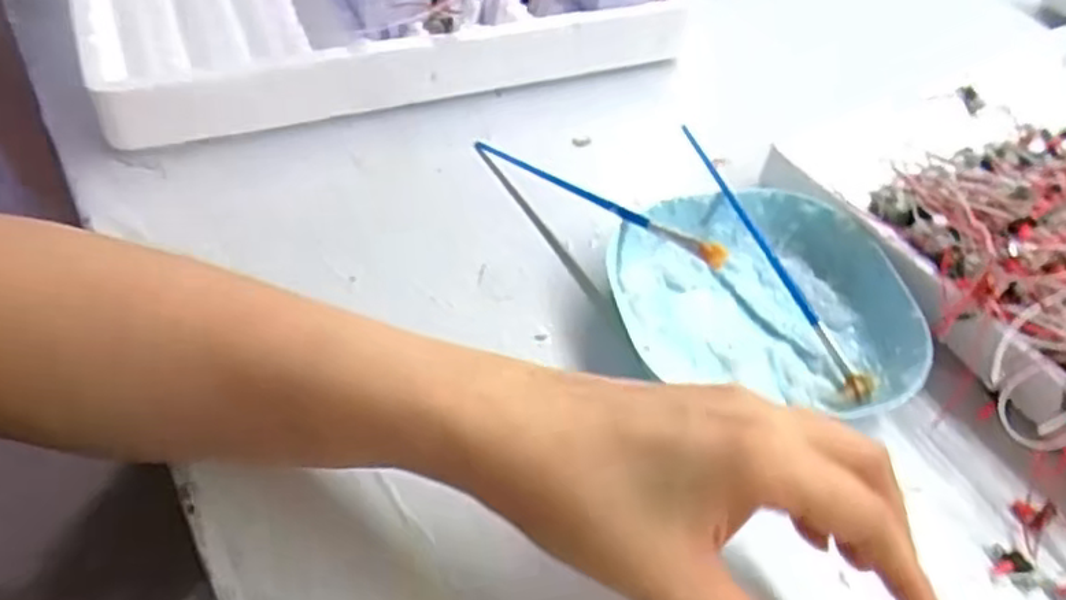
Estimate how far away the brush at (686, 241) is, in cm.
41.1
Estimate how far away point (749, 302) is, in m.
0.367
